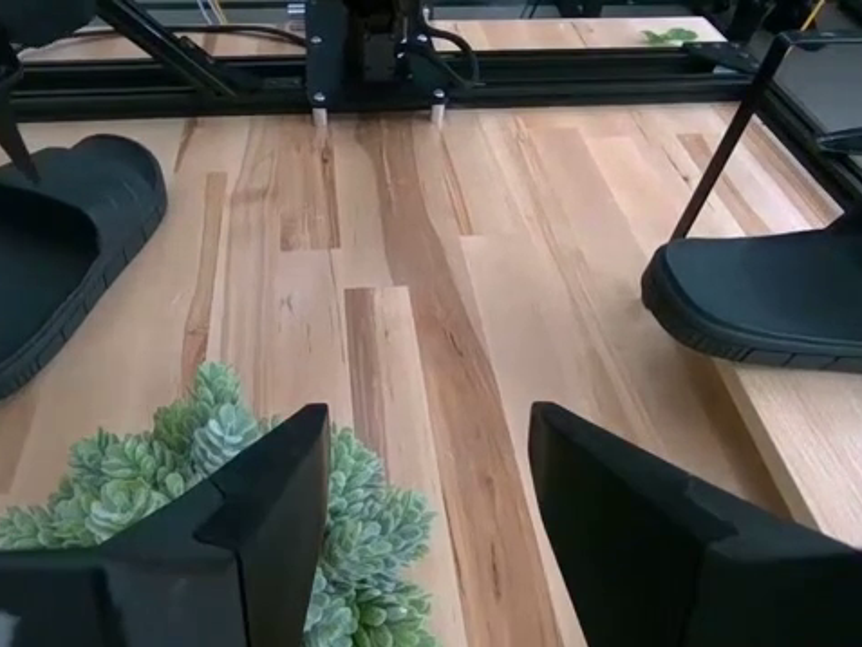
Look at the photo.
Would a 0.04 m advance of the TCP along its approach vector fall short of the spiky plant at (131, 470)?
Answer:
Yes.
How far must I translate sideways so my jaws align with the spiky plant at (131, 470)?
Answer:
Left 8.7 cm.
